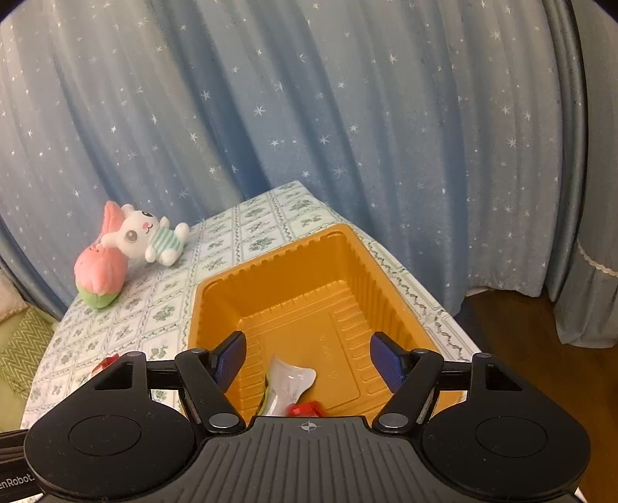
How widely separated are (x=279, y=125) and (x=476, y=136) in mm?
631

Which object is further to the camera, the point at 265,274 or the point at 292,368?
the point at 265,274

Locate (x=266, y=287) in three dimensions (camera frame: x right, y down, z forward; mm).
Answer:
(-55, 25, 378)

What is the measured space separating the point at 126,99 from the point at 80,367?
2.426 ft

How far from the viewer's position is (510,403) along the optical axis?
0.054m

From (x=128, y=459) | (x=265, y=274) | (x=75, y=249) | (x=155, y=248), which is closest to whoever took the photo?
(x=128, y=459)

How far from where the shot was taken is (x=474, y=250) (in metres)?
1.044

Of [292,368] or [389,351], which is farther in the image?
[292,368]

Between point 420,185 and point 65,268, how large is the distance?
1.494 m

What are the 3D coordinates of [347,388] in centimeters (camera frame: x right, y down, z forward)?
(3.7, 11.5, 26.0)

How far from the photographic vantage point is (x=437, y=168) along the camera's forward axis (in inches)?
28.77

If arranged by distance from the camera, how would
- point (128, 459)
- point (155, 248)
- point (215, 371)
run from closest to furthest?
point (128, 459) < point (215, 371) < point (155, 248)

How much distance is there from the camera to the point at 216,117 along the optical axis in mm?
704

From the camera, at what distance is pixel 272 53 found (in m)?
0.588

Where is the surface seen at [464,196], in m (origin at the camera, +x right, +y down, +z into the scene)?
(0.538, -0.245, 0.870)

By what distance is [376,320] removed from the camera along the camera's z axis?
285mm

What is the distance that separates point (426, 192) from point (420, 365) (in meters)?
0.818

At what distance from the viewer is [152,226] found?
57.7 centimetres

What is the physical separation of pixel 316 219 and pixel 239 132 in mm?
418

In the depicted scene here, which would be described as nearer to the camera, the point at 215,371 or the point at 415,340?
the point at 215,371

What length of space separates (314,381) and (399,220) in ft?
2.410

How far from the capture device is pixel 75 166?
2.377 feet

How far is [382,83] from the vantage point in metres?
0.634
